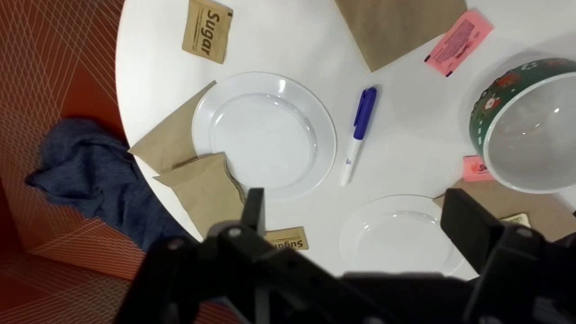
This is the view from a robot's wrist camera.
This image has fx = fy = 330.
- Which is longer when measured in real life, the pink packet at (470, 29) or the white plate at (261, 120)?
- the white plate
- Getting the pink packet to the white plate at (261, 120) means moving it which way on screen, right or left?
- left
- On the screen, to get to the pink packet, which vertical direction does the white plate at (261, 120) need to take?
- up
